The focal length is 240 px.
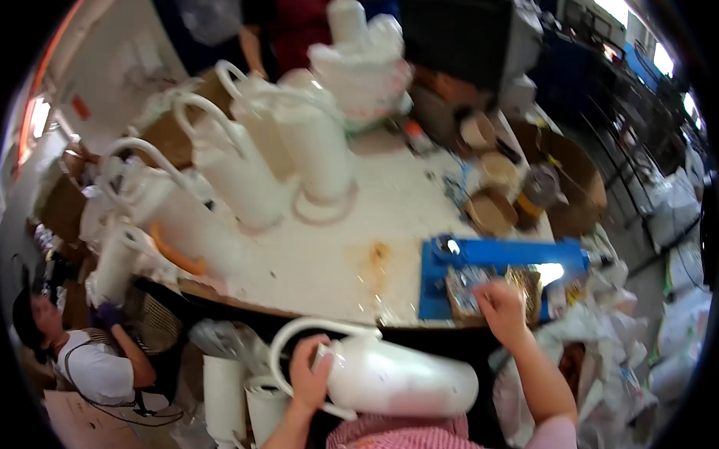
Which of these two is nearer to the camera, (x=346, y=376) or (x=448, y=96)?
(x=346, y=376)

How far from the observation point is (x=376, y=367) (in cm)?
35.5

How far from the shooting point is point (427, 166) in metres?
0.722

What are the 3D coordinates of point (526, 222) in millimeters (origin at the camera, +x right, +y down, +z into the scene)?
(490, -11, 572)

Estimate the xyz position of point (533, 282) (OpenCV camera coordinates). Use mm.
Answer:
(425, 138, 451)

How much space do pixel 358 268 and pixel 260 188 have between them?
0.346 metres

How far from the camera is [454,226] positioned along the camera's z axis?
61.1 cm

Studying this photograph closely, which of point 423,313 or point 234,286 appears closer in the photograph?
point 423,313

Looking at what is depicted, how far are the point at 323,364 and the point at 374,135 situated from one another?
748 millimetres

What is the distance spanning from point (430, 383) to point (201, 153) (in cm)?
71.1

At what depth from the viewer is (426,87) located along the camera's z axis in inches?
25.52

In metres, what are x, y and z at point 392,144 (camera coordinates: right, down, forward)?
(0.115, -0.276, 0.784)

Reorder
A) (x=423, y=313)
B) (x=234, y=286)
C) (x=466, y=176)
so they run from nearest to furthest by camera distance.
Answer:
(x=423, y=313) < (x=234, y=286) < (x=466, y=176)

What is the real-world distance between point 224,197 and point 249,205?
0.261ft

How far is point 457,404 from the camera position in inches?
13.65

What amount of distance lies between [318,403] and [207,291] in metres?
0.496

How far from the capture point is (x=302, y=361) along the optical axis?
0.355 metres

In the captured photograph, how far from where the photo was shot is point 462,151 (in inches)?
27.81

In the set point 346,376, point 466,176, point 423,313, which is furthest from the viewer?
point 466,176

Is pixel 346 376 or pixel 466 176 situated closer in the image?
pixel 346 376

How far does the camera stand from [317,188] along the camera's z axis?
2.330 ft

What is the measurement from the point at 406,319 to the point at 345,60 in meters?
0.660

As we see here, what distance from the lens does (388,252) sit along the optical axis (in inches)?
23.41
